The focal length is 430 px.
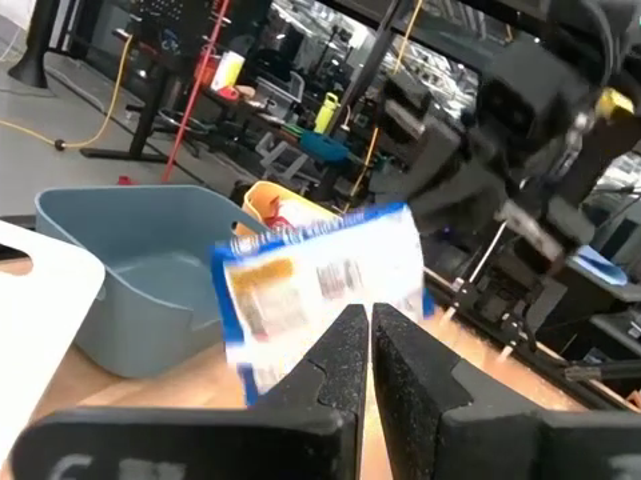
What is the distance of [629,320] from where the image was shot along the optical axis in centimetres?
103.2

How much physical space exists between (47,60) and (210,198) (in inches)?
157.84

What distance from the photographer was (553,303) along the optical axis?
1093 millimetres

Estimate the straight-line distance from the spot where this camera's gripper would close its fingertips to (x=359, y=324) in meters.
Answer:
0.019

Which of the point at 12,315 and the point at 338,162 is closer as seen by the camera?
the point at 12,315

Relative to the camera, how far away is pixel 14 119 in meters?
2.477

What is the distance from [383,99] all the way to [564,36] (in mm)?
128

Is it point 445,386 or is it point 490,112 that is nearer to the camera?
point 445,386

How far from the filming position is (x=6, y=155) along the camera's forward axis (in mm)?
2116

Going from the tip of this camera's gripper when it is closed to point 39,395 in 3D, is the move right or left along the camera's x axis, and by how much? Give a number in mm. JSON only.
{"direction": "left", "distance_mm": 153}

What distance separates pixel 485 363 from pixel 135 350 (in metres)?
0.512

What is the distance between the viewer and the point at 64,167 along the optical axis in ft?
7.518

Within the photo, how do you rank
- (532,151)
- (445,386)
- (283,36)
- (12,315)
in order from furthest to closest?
(283,36) → (532,151) → (12,315) → (445,386)

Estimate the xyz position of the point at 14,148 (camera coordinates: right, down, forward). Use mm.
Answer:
(-1564, -467, 2210)

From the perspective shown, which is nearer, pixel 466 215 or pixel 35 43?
pixel 466 215

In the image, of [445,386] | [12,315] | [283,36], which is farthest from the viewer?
[283,36]

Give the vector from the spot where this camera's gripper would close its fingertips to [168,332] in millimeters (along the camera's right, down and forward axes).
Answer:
(-112, 41, 177)

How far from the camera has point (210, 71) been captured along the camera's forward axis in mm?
2260

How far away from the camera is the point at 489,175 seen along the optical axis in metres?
0.291

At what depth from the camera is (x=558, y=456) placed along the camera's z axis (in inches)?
1.39

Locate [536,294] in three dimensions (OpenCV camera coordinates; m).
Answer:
(0.351, 0.088, 0.695)

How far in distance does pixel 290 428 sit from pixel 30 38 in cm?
381.3

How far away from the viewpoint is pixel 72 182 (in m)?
2.212

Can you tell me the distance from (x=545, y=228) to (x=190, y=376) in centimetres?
27.9

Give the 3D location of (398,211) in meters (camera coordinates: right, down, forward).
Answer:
(0.051, -0.019, 0.281)

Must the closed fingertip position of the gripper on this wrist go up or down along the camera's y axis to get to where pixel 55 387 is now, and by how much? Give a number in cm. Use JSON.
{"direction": "down", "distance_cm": 7.3}

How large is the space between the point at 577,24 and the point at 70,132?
299.7 cm
